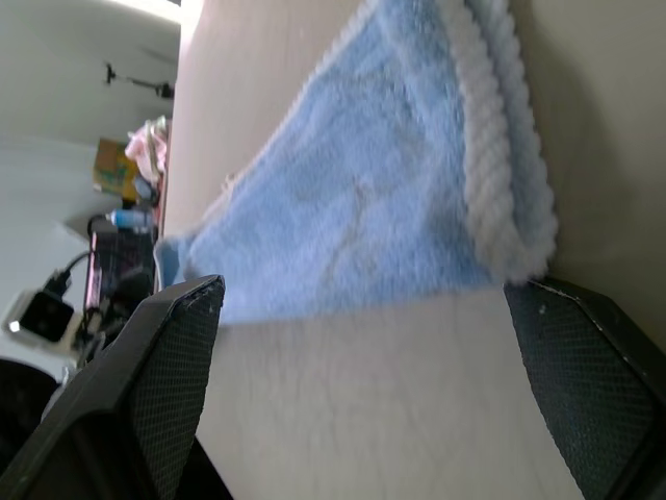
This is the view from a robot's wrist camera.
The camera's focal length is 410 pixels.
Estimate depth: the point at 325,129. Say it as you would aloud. fifteen centimetres
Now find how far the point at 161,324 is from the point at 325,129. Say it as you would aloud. eleven centimetres
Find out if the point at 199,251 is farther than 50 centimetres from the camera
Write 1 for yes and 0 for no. 0
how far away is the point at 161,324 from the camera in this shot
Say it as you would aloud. seven centimetres
